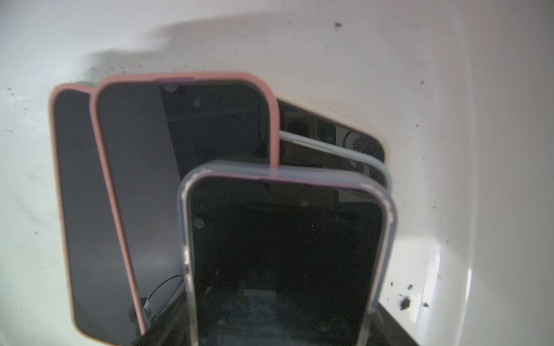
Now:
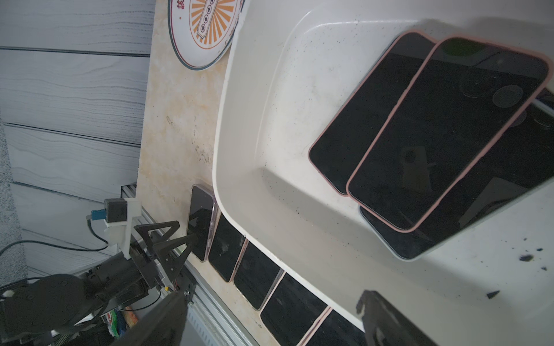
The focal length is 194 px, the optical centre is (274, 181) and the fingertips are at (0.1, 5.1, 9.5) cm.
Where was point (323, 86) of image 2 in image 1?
[40, 204]
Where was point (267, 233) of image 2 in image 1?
out of view
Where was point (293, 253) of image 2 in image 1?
out of view
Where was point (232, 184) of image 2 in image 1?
out of view
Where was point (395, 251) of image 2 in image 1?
out of view
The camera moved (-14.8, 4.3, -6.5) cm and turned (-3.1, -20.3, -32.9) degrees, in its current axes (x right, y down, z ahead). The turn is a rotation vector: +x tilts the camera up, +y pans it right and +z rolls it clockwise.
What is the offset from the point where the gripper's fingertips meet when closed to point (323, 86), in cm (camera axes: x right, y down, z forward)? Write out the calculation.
Same point in image 1: (40, 204)
Lens distortion: small
Corrected for the turn = (40, 204) rotated by (3.1, 20.3, 32.9) degrees = (178, 108)
Disparity in x = 178 - 323 = -145 px
Pixels from centre = 178 - 274 = -96 px
Depth = (focal length · move right - pixels from centre · move ahead) / disparity = (194 · (-14.8) - (-96) · (-6.5)) / (-145) = (-2871.2 - 624) / (-145) = -3495.2 / (-145) = 24.1 cm
Right of the camera ≈ 6.2 cm
Down from the camera ≈ -11.1 cm
From the fingertips = (right, down, depth) - fingertips = (6.2, -11.1, 24.1) - (0.1, 5.1, 9.5) = (6.1, -16.2, 14.6) cm
Between the fingers? no
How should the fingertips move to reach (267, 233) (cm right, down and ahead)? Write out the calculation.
Same point in image 1: out of view, so can't triangulate
Depth by eye ≈ 24.0 cm
Right of the camera ≈ -0.9 cm
Down from the camera ≈ 5.9 cm
From the fingertips = (right, down, depth) - fingertips = (-0.9, 5.9, 24.0) - (0.1, 5.1, 9.5) = (-1.0, 0.8, 14.5) cm
Between the fingers? no
